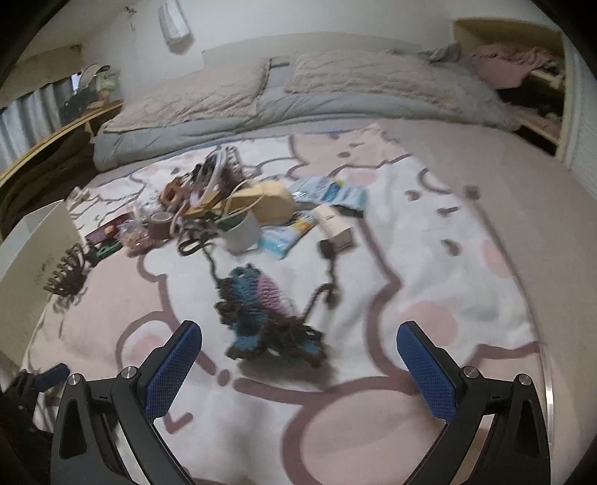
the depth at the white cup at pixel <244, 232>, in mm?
The camera is 227 mm from the white cup at pixel <244, 232>.
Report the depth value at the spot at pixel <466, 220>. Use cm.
It's about 20.6 cm away.
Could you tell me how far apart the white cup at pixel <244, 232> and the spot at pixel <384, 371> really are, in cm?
It comes to 17.8 cm.
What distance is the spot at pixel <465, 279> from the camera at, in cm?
The depth is 16.5 cm.
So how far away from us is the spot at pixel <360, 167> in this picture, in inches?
Depth: 13.6 in.
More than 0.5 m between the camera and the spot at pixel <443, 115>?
Yep.
